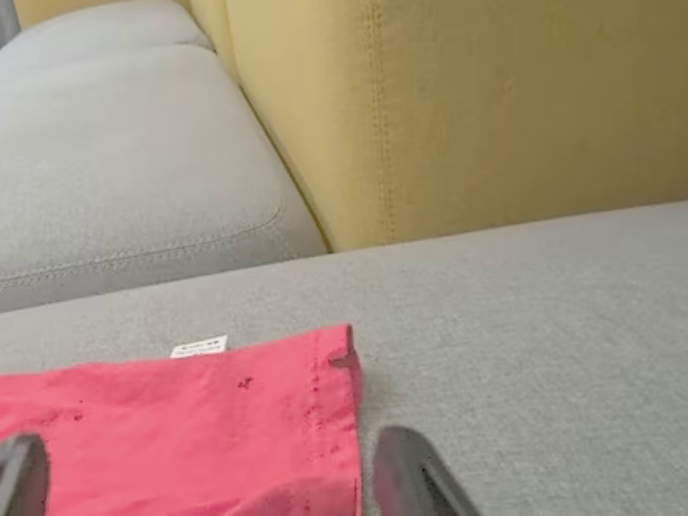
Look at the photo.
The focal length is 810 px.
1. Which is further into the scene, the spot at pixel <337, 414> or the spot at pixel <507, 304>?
Of the spot at pixel <337, 414> and the spot at pixel <507, 304>, the one with the larger depth is the spot at pixel <507, 304>.
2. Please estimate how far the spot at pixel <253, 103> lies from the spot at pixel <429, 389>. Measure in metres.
The distance from the spot at pixel <253, 103> to the spot at pixel <429, 389> is 0.908 m.
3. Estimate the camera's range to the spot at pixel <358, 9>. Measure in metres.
The spot at pixel <358, 9> has a depth from the camera of 0.593 m.
